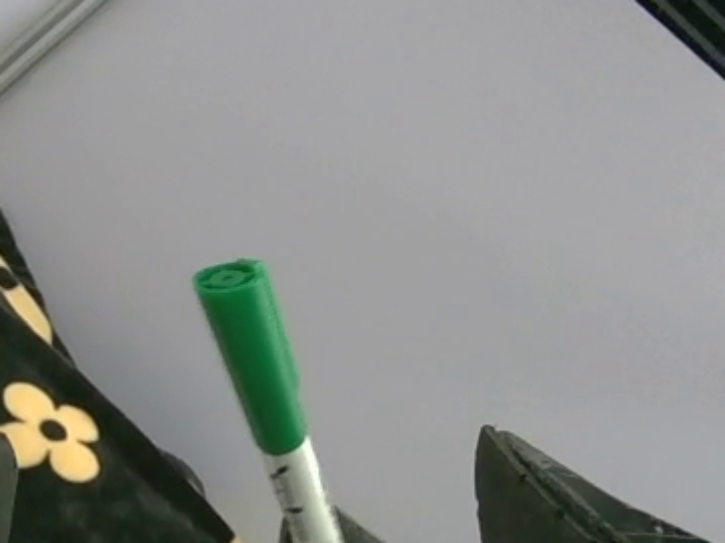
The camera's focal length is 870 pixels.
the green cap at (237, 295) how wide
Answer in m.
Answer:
0.012
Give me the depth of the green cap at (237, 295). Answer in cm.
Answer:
14.3
